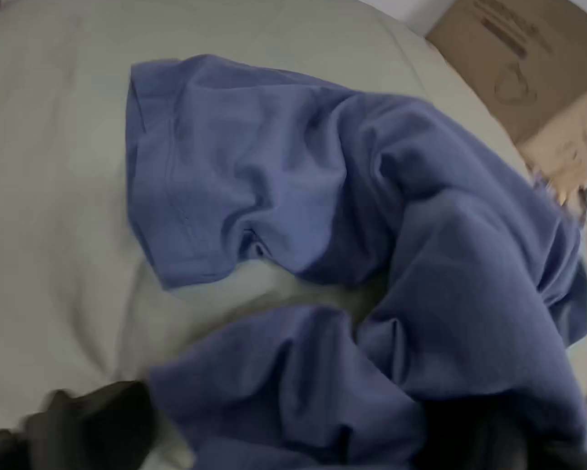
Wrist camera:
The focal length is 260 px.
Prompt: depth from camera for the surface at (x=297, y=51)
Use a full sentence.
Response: The surface at (x=297, y=51) lies at roughly 18.5 cm from the camera.

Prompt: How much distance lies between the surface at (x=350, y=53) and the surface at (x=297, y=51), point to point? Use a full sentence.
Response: The vector from the surface at (x=350, y=53) to the surface at (x=297, y=51) has a length of 7.9 cm.

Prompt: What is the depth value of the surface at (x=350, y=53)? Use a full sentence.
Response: The distance from the camera to the surface at (x=350, y=53) is 22.7 cm.

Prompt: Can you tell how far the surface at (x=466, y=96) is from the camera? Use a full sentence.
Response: From the lens, the surface at (x=466, y=96) is about 44.4 cm away.

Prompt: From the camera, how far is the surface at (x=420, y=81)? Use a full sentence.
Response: Judging by eye, the surface at (x=420, y=81) is 28.8 cm from the camera.

